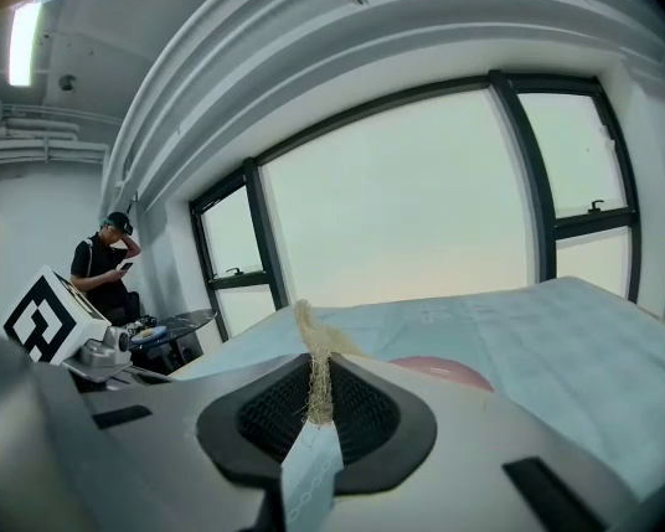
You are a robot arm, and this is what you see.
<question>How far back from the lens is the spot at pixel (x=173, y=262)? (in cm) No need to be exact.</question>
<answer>~143 cm.</answer>
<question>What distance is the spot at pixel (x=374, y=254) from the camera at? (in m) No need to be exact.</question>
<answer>~1.07 m.</answer>
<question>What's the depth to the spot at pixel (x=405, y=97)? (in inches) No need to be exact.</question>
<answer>~31 in.</answer>
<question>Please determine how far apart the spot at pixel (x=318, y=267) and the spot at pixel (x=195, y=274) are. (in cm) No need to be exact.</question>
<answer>~131 cm.</answer>
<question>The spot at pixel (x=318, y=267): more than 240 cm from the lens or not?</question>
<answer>No.</answer>
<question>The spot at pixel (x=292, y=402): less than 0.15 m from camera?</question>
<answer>Yes.</answer>
